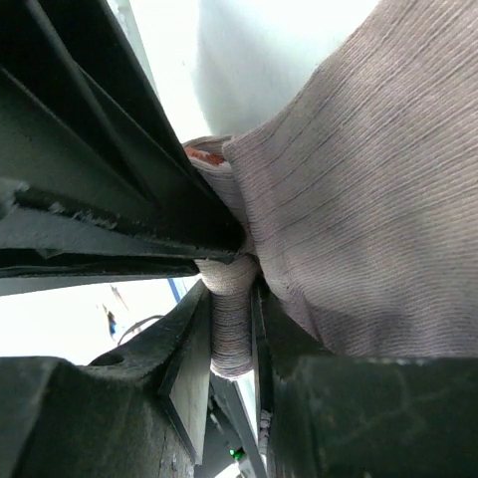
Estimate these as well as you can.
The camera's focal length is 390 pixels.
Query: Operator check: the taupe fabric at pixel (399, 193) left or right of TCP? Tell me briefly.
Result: Easy: right.
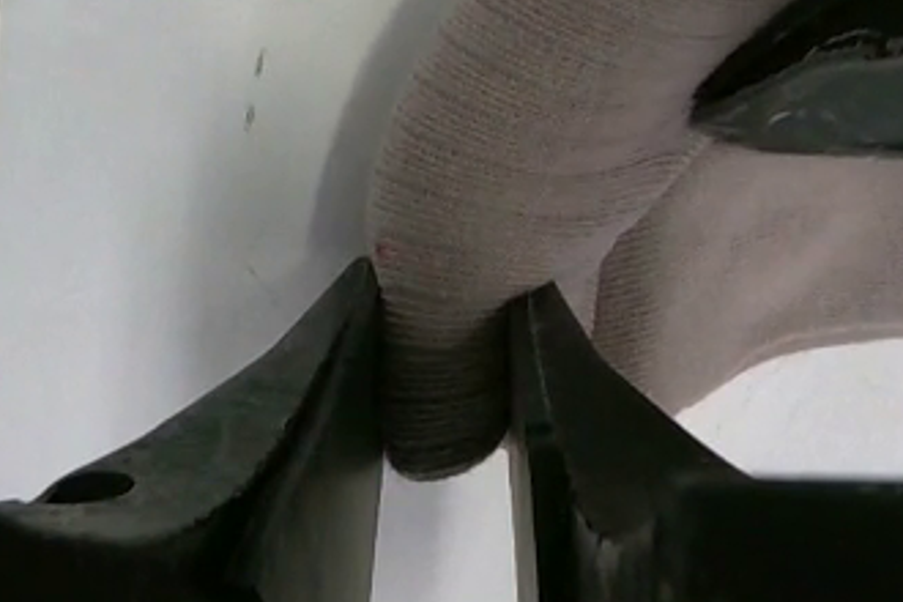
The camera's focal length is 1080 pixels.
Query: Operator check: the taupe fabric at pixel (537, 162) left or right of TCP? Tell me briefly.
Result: Easy: right.
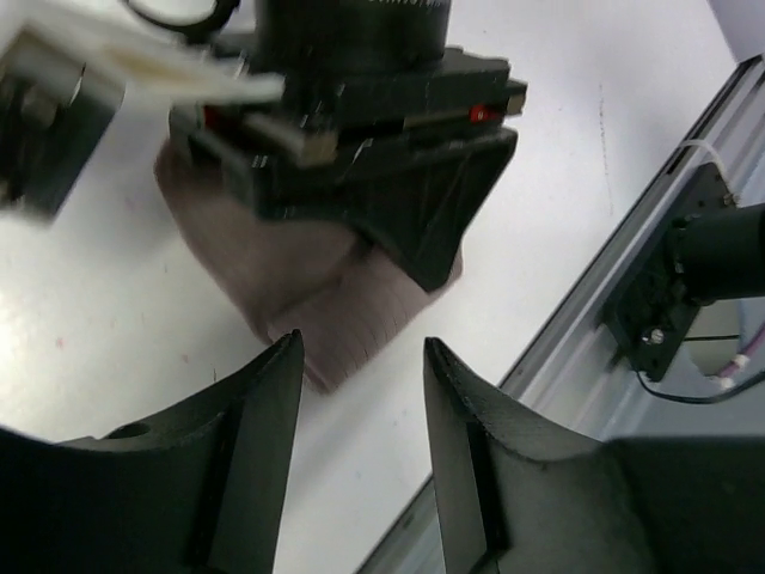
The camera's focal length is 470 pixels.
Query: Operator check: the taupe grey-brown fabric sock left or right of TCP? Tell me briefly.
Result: Easy: left.
